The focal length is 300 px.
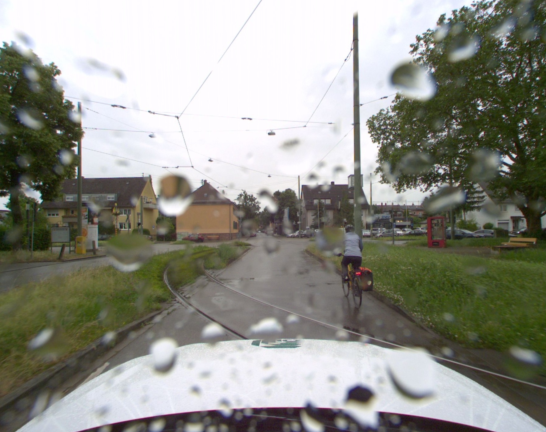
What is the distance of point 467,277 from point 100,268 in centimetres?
1017

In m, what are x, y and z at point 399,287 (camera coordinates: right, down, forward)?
(2.74, 1.52, 6.43)

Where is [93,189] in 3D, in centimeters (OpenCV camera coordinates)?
(-3707, -536, 6146)

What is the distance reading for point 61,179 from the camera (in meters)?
17.2

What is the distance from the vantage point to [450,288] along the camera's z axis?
227 inches

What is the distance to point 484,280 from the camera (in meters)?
5.77

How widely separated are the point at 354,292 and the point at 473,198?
62.7 meters

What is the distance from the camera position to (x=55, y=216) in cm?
5820

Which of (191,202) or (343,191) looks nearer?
(191,202)

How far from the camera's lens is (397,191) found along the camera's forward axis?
88.3 ft

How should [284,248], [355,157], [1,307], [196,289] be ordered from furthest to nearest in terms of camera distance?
[284,248], [355,157], [196,289], [1,307]

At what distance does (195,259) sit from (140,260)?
322 centimetres

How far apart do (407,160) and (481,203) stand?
2120 inches

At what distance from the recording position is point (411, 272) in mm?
7221

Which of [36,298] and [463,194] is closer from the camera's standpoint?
[36,298]

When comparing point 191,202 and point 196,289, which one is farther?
point 191,202

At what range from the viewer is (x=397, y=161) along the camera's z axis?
2000cm

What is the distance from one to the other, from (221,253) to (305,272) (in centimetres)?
567

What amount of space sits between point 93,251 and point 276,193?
57219 mm

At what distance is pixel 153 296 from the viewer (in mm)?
6162

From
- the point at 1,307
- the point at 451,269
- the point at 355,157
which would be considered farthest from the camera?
the point at 355,157

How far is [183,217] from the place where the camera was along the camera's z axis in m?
54.4

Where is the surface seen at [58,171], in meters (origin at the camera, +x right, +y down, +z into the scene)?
(-12.09, -2.48, 16.83)
